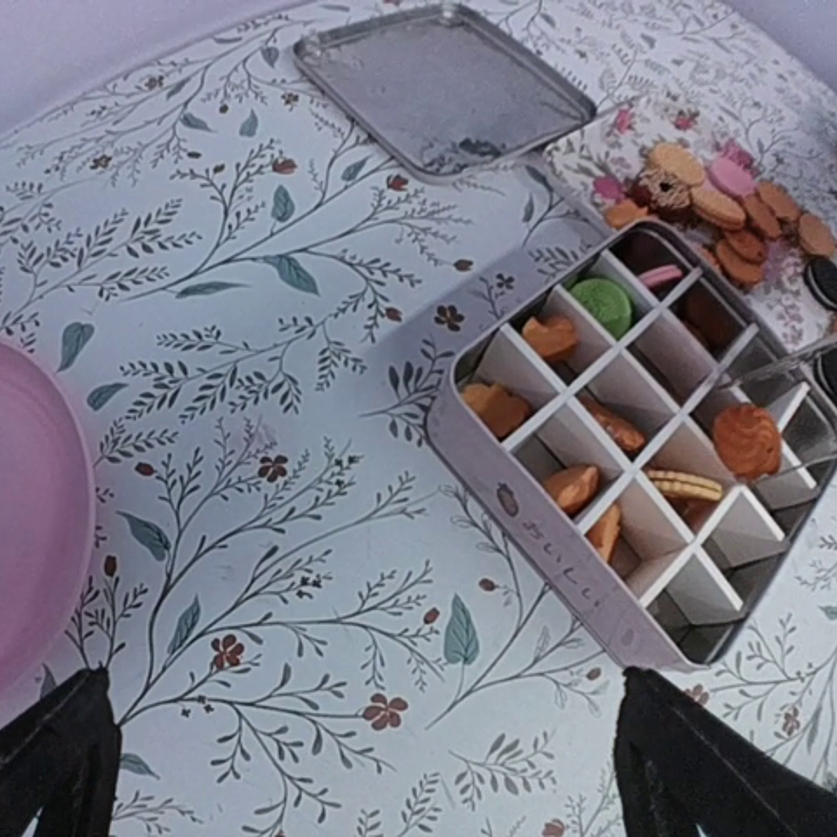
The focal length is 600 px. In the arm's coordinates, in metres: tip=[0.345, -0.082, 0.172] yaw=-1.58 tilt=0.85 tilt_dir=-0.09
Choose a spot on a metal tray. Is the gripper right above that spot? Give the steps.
Metal tray: pixel (440, 81)
Where the gripper would land: (332, 673)
Gap right in the picture ≈ 0.072 m
Gap up in the picture ≈ 0.406 m
Picture right, in the arm's axes = (cos(yaw), sin(yaw)) = (cos(-1.58), sin(-1.58)) = (-0.009, -1.000)
Picture up, in the arm's axes = (-sin(yaw), cos(yaw)) = (1.000, -0.009)
Move = gap right × picture right + gap up × picture up = 0.072 × (-0.009, -1.000) + 0.406 × (1.000, -0.009) = (0.405, -0.076) m
Goal = tip + move = (0.345, -0.082) + (0.405, -0.076) = (0.750, -0.158) m
Distance to move = √(0.405² + (-0.076)²) = 0.412 m
Lined up (within 0.02 m)? 0.412 ≥ 0.02, so no
